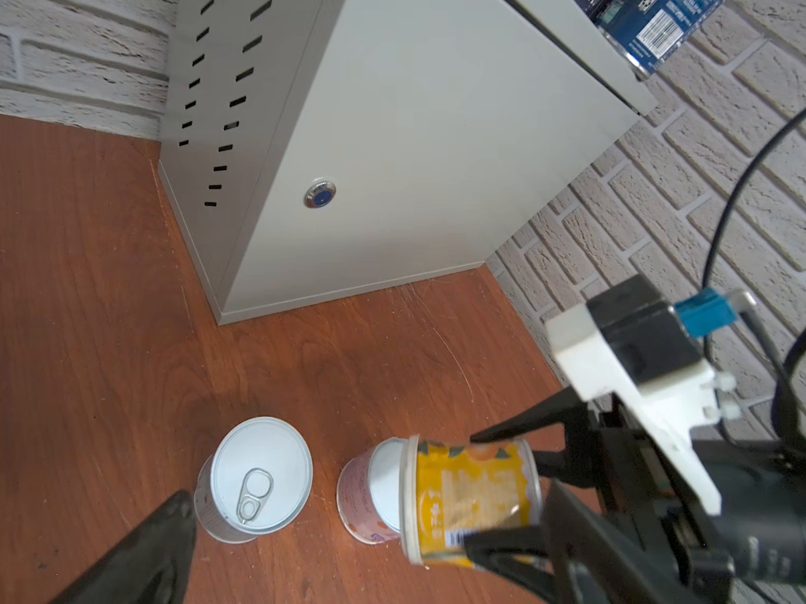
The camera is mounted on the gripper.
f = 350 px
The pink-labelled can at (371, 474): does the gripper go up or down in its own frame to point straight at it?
Shift down.
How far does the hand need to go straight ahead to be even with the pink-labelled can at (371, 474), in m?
0.148 metres in the pointing direction.
